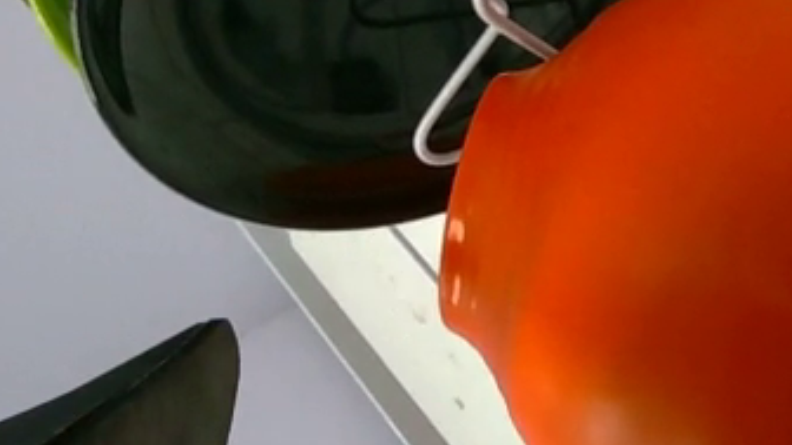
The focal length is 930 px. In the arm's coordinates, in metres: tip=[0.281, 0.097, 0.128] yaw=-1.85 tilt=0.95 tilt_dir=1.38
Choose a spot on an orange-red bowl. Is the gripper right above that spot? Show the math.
Orange-red bowl: at (668, 314)
Going straight down, the gripper lands at: (498, 321)
Offset right in the picture ≈ 0.026 m
Offset up in the picture ≈ 0.030 m
Picture right, in the arm's axes = (cos(yaw), sin(yaw)) = (cos(-1.85), sin(-1.85)) = (-0.276, -0.961)
Picture up, in the arm's axes = (-sin(yaw), cos(yaw)) = (0.961, -0.276)
Move = offset right · picture right + offset up · picture up = 0.026 · (-0.276, -0.961) + 0.030 · (0.961, -0.276) = (0.022, -0.033) m
Goal = tip + move = (0.281, 0.097) + (0.022, -0.033) = (0.303, 0.064) m
Length of the move = √(0.022² + (-0.033)²) = 0.040 m
Lined up (within 0.02 m)? 0.040 ≥ 0.02, so no
